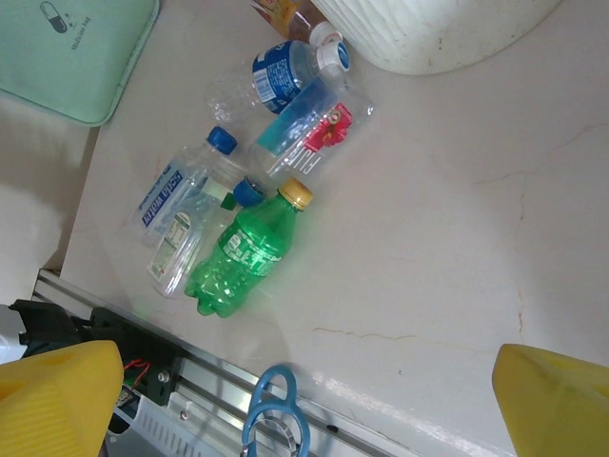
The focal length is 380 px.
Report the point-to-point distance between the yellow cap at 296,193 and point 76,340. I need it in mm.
286 mm
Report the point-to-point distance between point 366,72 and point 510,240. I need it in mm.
211 mm
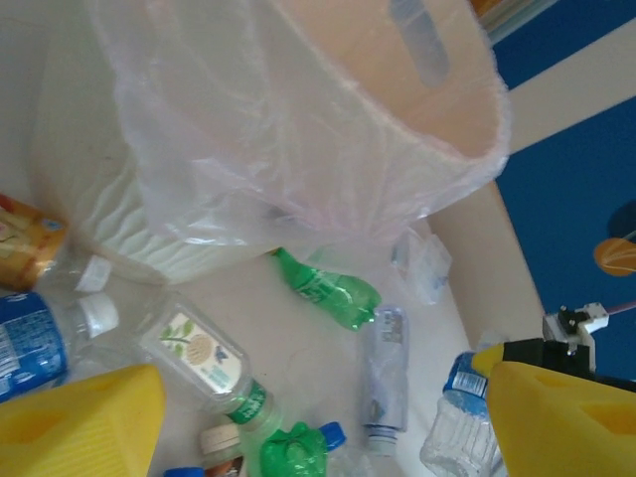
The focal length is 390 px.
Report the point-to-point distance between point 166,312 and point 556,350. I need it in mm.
351 mm
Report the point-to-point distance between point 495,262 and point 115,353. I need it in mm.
669 mm
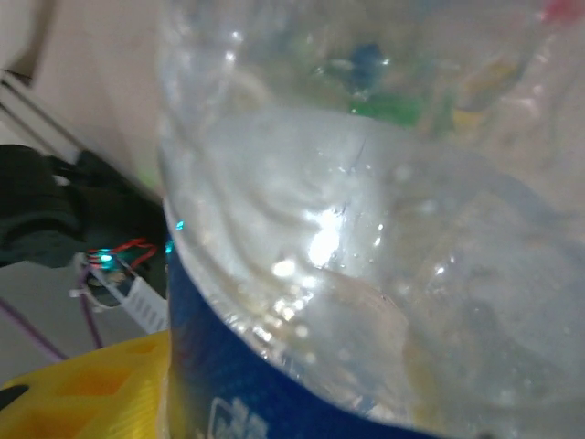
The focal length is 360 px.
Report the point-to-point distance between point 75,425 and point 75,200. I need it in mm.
283 mm
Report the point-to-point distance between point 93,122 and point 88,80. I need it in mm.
51 mm
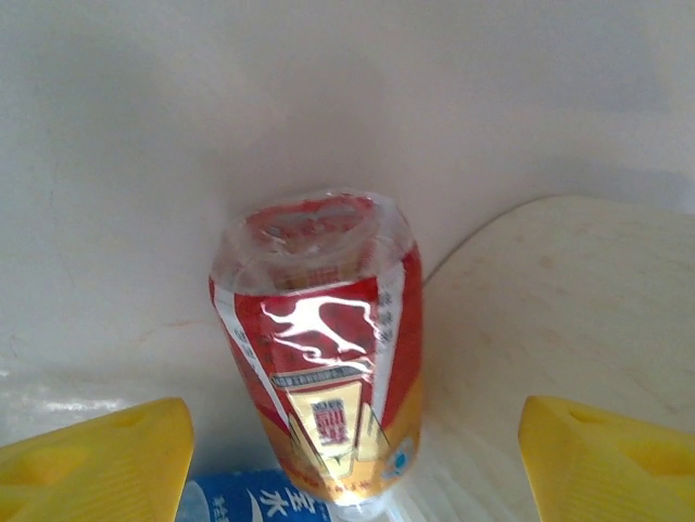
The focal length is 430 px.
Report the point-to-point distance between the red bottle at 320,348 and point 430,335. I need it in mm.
87 mm
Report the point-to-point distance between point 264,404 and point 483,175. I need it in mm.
137 mm
